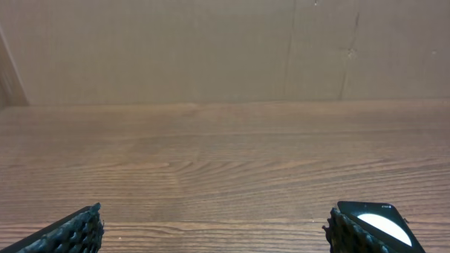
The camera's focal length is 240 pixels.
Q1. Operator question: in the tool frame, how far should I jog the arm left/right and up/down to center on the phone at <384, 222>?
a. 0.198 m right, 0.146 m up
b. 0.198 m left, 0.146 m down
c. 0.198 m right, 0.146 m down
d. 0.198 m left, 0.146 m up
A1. c. 0.198 m right, 0.146 m down

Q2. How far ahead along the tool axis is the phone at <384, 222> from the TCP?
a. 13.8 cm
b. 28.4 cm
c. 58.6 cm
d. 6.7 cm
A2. a. 13.8 cm

